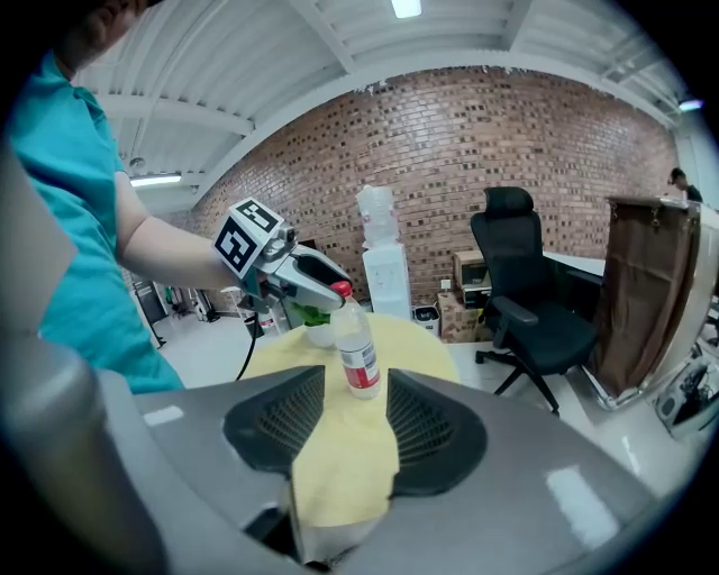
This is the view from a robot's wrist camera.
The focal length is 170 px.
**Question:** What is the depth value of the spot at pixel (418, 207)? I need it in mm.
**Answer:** 1534 millimetres.

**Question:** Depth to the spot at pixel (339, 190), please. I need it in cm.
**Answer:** 170.0 centimetres.

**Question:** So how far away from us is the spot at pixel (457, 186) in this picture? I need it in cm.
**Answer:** 134.1 centimetres.

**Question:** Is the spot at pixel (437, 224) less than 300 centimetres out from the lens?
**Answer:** Yes.

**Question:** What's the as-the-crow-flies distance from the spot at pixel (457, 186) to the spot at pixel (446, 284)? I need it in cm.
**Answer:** 99.6 centimetres.

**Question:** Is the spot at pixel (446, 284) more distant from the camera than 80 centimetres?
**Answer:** Yes.

